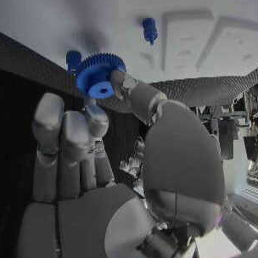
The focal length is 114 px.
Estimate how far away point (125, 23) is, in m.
0.102
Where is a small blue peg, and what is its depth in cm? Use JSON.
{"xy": [149, 29], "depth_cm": 9.5}
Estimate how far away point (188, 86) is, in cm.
28.3
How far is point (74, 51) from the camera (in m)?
0.138
